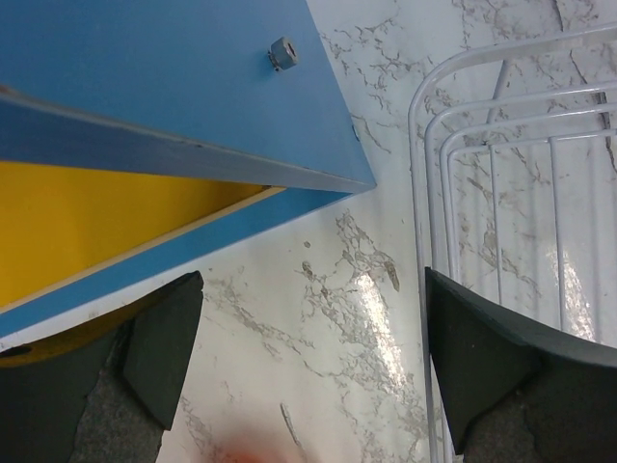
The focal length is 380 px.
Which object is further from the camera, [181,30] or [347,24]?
[347,24]

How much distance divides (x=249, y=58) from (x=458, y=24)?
7.12 inches

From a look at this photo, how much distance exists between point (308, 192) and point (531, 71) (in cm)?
14.7

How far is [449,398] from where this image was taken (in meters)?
0.117

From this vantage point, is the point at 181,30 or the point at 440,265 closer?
the point at 181,30

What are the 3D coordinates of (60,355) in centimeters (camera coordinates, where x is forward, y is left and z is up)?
(7.1, 4.8, -2.3)

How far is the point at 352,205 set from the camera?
250 mm

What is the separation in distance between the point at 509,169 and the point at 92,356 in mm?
224

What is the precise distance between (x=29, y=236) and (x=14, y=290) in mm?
24

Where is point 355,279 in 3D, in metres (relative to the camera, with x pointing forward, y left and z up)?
(0.253, -0.028, -0.031)

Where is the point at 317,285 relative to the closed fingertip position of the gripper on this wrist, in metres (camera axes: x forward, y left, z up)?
(0.112, -0.004, -0.017)

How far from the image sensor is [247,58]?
93 millimetres

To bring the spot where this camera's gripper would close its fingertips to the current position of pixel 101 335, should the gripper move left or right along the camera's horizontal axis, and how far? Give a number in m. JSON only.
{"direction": "left", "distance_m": 0.047}

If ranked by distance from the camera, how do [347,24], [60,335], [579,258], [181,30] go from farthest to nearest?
[347,24]
[579,258]
[60,335]
[181,30]

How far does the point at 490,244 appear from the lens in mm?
227

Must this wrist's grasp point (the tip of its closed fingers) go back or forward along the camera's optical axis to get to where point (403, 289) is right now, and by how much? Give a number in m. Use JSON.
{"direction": "forward", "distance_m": 0.095}

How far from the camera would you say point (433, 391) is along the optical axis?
244 millimetres

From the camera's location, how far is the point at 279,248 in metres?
0.268

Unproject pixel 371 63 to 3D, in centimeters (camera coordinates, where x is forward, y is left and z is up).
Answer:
(23.8, -3.6, 10.7)

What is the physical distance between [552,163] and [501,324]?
165 mm

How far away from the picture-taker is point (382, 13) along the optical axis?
23.4cm

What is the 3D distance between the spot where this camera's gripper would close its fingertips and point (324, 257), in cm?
10.9

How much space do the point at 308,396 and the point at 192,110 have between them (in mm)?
252

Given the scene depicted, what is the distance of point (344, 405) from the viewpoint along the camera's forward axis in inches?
10.36

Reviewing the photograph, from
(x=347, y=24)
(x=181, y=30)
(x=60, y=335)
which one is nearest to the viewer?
(x=181, y=30)

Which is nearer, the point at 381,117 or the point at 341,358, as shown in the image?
the point at 381,117

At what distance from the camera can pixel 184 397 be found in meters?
0.303
